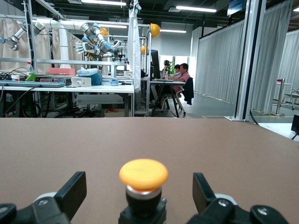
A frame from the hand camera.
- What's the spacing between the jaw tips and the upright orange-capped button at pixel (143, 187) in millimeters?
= 42
